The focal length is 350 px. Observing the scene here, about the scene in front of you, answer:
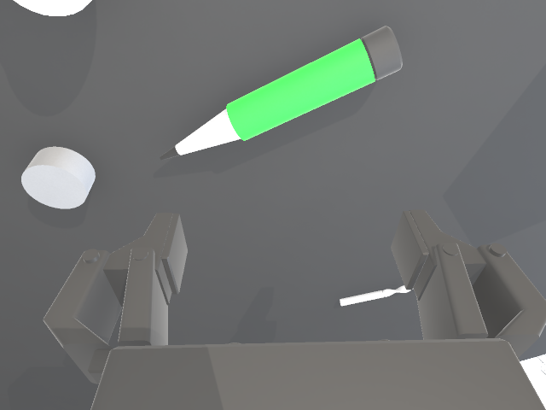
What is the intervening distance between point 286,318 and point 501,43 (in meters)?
0.249

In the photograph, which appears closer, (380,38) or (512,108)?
(380,38)

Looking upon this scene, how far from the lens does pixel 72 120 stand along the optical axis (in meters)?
0.165

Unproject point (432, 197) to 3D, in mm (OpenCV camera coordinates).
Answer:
(97, -4, 215)

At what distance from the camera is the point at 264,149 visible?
0.182 m

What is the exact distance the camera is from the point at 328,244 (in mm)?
241

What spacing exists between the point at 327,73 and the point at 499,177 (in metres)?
0.134

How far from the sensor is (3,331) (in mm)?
301

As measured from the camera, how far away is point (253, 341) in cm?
34.1

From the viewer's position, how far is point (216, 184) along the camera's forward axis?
19.8 centimetres

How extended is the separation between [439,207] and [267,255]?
11.7 cm

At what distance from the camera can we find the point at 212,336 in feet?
1.076

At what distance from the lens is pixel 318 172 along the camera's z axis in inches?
7.69

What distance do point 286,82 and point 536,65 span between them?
11.5 cm

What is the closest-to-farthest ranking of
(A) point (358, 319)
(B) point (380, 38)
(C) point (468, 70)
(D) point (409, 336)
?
(B) point (380, 38)
(C) point (468, 70)
(A) point (358, 319)
(D) point (409, 336)

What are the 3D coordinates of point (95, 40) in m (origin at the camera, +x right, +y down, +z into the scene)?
(-0.071, -0.066, 0.141)

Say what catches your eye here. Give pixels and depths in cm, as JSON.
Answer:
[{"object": "marker", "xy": [299, 92], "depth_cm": 14.3}, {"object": "cap", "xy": [59, 178], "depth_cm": 16.9}]

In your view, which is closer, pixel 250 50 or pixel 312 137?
pixel 250 50
